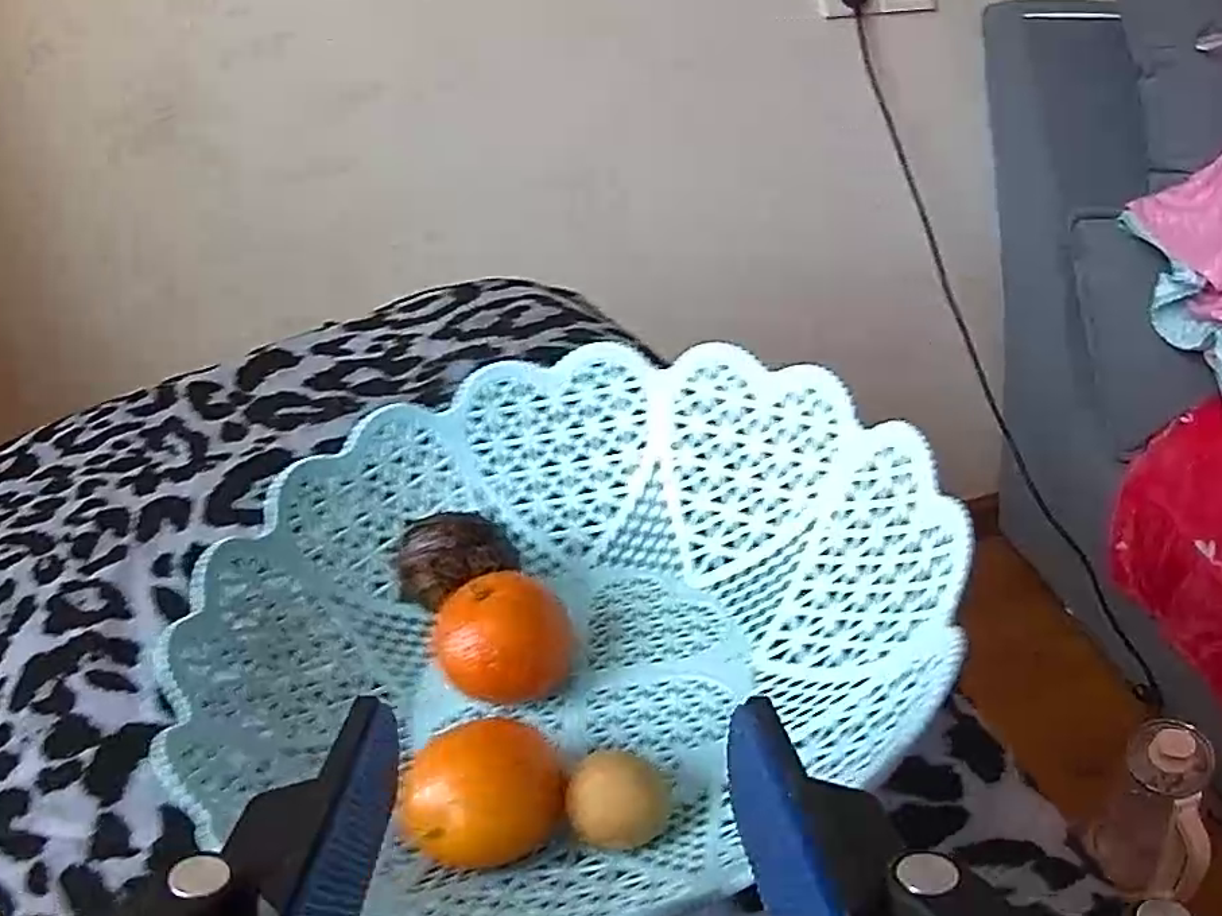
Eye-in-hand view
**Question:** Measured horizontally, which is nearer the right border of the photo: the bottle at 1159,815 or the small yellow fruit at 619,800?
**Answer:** The bottle.

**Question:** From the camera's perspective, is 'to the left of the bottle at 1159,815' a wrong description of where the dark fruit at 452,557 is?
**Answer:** No.

